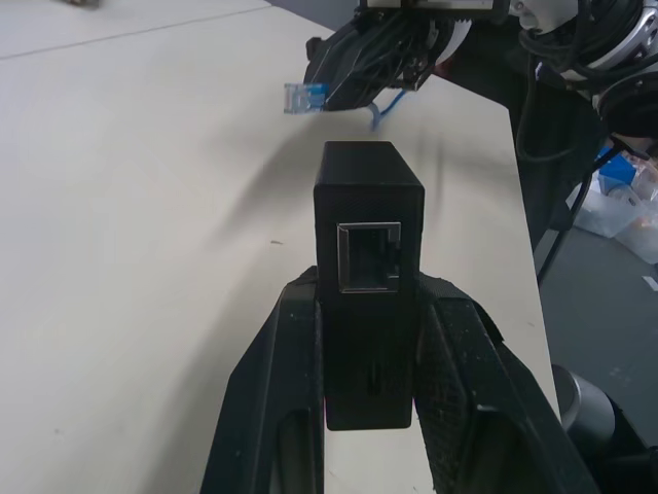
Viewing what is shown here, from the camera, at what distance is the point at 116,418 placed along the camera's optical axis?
0.131m

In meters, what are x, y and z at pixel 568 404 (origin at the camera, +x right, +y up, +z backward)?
(0.188, -0.123, -0.315)

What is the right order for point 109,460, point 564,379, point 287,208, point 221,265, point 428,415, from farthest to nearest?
point 564,379, point 287,208, point 221,265, point 109,460, point 428,415

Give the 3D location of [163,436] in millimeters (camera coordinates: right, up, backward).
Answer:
(-54, -62, -131)

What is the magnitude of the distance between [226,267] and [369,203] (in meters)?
0.133

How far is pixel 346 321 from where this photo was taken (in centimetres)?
8.1

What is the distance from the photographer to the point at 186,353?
0.511 ft

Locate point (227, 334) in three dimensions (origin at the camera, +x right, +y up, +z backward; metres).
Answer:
(-0.042, -0.036, -0.168)

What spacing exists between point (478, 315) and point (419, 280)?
0.015 metres

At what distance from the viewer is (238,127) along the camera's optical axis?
29.7 centimetres

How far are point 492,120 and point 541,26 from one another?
235 millimetres

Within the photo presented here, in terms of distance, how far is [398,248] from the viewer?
0.078 m

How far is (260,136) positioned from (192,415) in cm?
21.0

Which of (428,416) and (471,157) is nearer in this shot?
(428,416)

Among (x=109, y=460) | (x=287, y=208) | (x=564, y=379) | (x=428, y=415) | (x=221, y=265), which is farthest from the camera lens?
(x=564, y=379)

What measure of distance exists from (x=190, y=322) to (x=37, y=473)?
0.068 m

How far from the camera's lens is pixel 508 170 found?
15.87 inches

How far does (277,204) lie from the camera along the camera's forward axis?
9.59 inches

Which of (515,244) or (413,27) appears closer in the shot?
(413,27)

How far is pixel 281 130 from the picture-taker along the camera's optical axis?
1.028 ft

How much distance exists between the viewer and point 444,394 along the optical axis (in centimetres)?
6.7

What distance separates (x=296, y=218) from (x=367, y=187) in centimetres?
16.6

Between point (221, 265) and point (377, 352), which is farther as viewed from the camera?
point (221, 265)
